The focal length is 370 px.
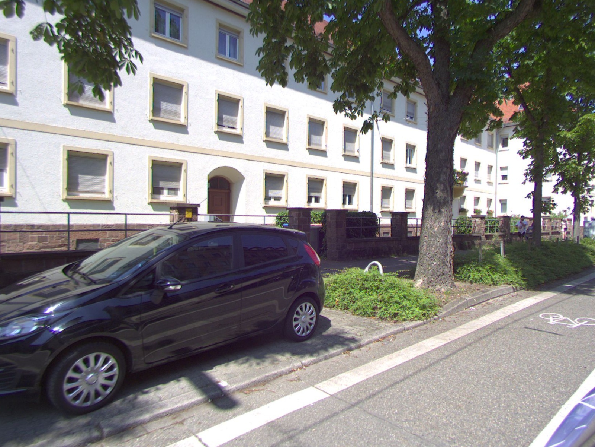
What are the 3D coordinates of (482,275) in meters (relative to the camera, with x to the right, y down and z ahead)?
(4.17, 1.12, 8.38)

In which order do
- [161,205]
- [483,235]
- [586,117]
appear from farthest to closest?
[483,235], [586,117], [161,205]

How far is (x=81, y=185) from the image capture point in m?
12.4

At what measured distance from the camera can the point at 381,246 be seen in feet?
43.6

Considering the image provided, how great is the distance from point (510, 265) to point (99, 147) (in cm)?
1293

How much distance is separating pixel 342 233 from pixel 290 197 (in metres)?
6.83

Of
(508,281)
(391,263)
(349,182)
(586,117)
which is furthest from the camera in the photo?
(349,182)

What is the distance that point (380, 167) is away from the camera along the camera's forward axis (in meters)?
23.1

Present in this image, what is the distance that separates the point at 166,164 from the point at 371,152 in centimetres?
1266

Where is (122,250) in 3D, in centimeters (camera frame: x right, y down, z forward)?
(-196, 30, 413)

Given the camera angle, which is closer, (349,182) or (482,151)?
(349,182)

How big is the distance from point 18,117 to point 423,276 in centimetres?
1237

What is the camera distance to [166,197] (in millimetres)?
14410

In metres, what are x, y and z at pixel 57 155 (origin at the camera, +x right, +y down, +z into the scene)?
(-7.75, -2.10, 11.82)

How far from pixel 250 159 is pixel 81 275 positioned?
44.6 ft

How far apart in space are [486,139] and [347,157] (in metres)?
19.2

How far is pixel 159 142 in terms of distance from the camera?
14.0m

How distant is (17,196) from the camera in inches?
440

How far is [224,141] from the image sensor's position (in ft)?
52.0

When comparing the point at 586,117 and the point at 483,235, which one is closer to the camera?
the point at 586,117

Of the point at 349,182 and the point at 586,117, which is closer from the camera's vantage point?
the point at 586,117

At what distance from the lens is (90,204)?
41.0 ft

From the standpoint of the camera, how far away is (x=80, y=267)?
391 centimetres
